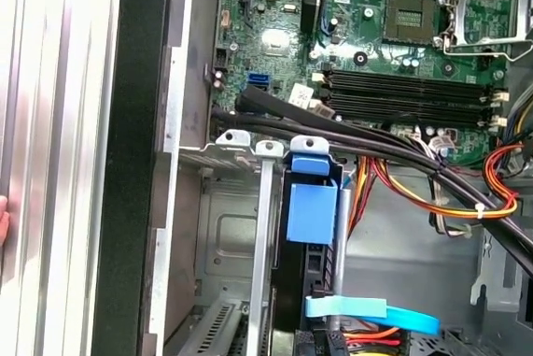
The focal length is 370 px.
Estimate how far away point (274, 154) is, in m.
0.164
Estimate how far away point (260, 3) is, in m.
0.302
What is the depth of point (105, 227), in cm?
14.6
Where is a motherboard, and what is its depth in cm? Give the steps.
Pixel: (347, 34)
Edge pixels: (217, 43), (506, 69)
Size in pixels = sqrt((506 - 217)^2 + (69 - 43)^2) = 290 px
Actual size: about 24.4 cm
Distance = focal length * actual size / size in pixels = 370 * 24.4 / 290 = 31.1 cm
